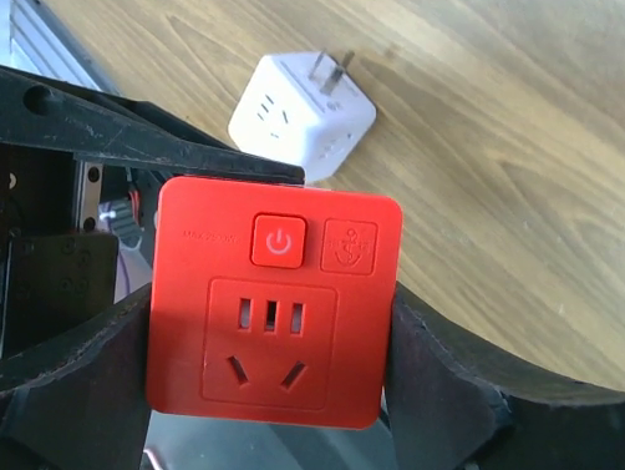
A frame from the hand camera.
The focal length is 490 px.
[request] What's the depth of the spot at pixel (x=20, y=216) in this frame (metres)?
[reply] It's roughly 0.158 metres from the lens.
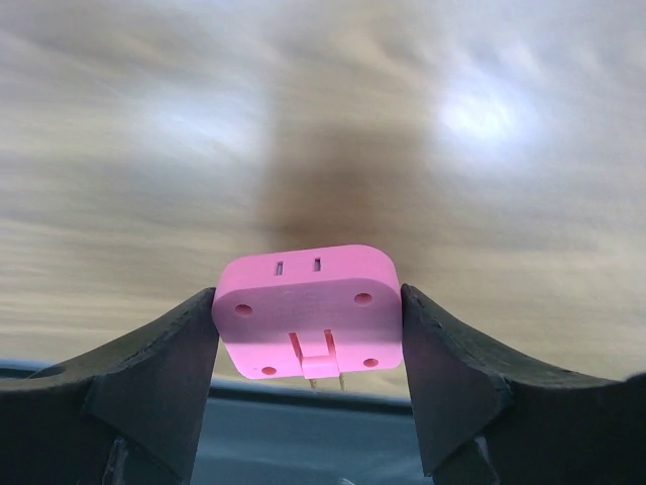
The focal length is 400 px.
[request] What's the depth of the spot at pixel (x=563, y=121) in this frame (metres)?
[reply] It's roughly 0.143 metres from the lens.
